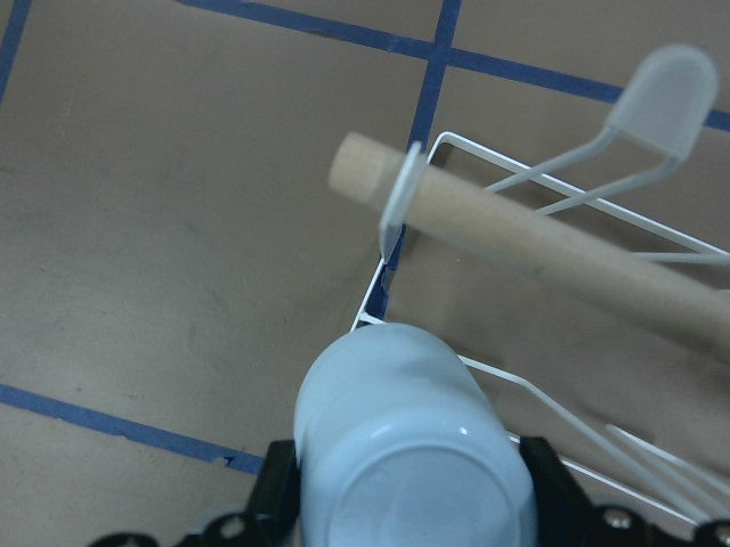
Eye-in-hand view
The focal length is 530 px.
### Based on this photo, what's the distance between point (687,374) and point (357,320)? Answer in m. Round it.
0.17 m.

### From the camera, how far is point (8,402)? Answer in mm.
286 mm.

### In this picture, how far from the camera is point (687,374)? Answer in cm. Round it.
27 cm.

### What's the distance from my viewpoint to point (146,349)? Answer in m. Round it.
0.28 m.

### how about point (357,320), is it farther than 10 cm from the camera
Yes.

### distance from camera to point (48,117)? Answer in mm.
291 mm.

